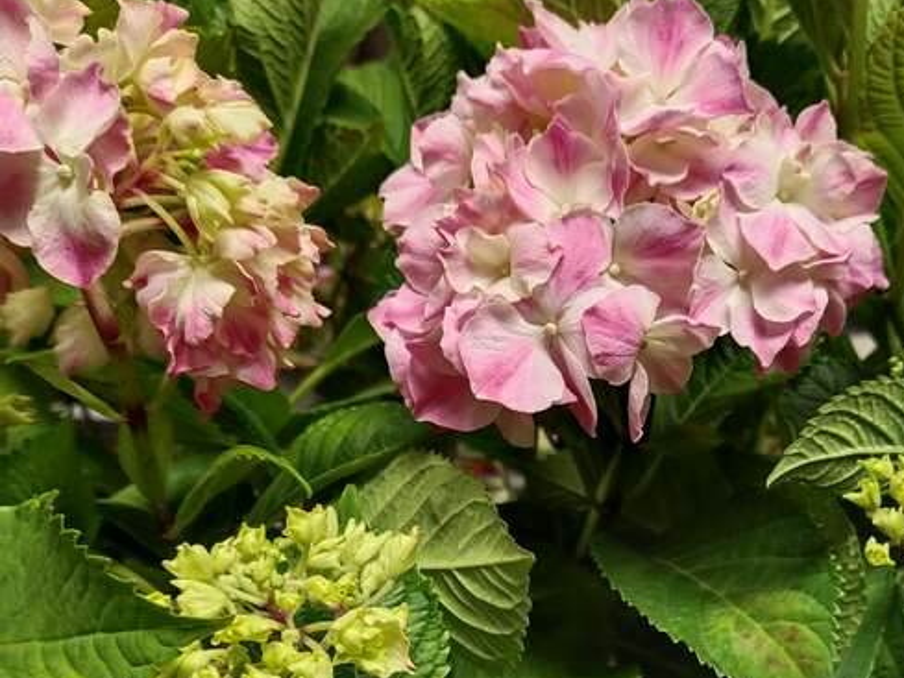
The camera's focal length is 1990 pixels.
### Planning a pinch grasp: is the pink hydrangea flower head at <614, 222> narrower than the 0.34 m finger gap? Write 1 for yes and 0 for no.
1

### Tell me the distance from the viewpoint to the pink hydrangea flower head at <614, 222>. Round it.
About 0.54 m.

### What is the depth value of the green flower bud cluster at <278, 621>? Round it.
About 0.48 m.

